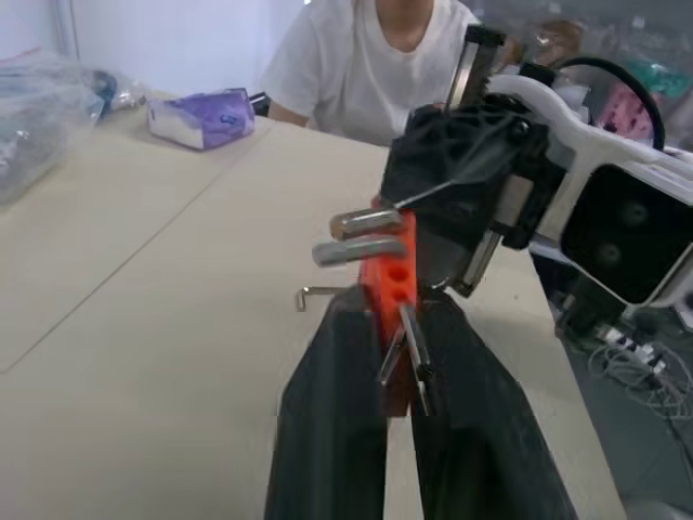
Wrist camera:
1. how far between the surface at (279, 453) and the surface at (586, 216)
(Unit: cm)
14.1 centimetres.
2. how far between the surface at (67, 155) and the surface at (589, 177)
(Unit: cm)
54.2 centimetres.
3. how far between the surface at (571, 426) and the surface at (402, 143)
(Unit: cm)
27.1 centimetres.
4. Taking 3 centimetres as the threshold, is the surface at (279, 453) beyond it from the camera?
Yes.
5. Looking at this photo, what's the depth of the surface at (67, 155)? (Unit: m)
0.489 metres.
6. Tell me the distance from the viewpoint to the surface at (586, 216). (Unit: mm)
154 millimetres.
